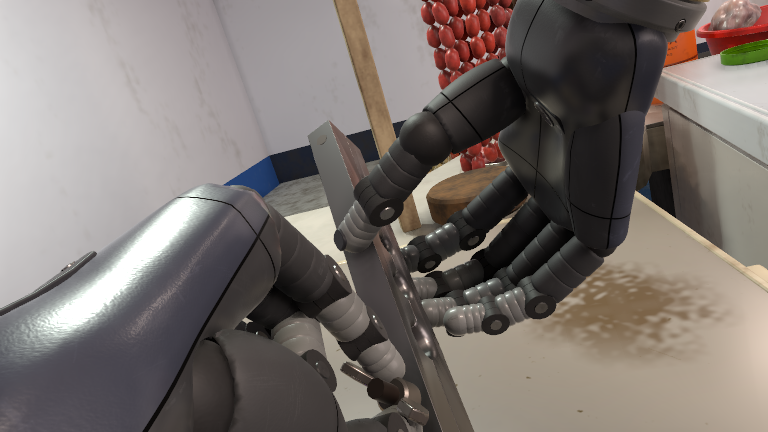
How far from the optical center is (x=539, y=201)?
0.802 feet

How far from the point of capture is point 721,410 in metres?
0.294

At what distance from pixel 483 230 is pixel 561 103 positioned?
0.104 metres

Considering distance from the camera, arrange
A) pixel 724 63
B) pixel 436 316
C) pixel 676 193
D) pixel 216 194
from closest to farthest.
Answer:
pixel 216 194 < pixel 436 316 < pixel 724 63 < pixel 676 193

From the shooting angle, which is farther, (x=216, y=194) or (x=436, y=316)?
(x=436, y=316)

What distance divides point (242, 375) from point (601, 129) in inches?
5.54

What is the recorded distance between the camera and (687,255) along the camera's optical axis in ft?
1.487

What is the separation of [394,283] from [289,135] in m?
2.879

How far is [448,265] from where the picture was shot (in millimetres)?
572

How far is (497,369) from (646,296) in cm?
13.4

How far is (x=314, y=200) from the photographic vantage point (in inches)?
97.67

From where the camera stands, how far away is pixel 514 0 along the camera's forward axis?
92.5cm

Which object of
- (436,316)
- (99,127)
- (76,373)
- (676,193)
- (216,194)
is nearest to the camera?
(76,373)

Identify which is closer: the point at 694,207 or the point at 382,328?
the point at 382,328

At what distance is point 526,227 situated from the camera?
254mm

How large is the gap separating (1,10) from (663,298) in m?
1.974

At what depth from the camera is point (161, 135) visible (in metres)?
2.225

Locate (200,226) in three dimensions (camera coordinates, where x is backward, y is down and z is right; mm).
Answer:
(-114, 2, -39)

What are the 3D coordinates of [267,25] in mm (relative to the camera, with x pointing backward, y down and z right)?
(-2821, -1008, -616)

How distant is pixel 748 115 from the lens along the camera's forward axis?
1.844 ft

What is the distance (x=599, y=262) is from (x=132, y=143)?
2140 mm

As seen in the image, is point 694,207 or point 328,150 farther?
point 694,207

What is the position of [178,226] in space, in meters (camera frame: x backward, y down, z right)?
(-0.112, 0.002, -0.043)
